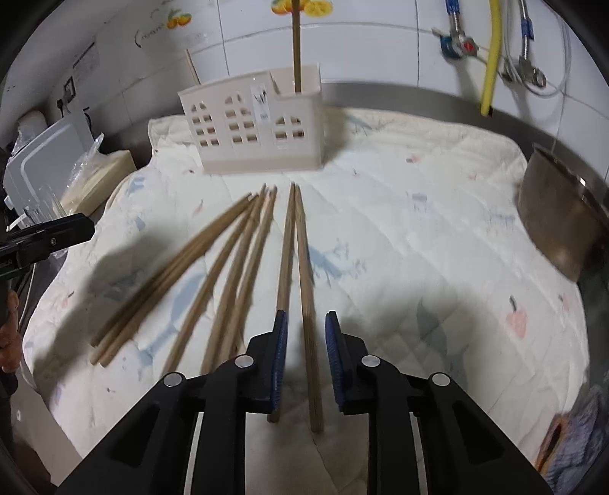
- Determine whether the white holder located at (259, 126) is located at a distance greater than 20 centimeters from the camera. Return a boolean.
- True
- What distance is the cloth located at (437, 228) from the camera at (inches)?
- 8.0 inches.
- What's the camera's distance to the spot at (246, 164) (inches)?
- 11.9 inches.
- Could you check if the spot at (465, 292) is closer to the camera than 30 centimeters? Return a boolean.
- True
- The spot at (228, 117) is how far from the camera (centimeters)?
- 24.9 centimeters.
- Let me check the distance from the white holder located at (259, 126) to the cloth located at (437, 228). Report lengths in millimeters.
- 237 millimeters.
